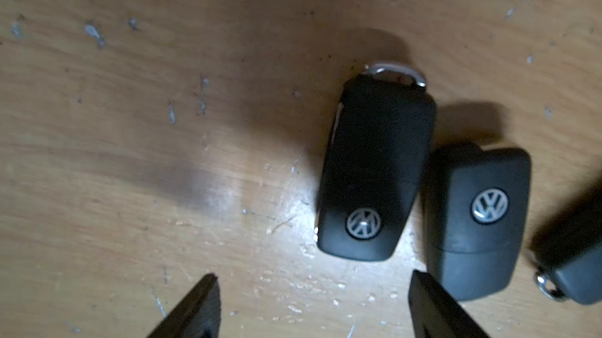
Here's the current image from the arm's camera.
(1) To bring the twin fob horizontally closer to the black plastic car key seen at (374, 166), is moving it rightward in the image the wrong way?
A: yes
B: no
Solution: A
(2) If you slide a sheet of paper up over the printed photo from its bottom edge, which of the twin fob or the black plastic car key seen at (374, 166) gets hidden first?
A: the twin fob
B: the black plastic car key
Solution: A
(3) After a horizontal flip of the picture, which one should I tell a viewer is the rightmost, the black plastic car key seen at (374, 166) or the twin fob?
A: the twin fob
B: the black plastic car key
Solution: B
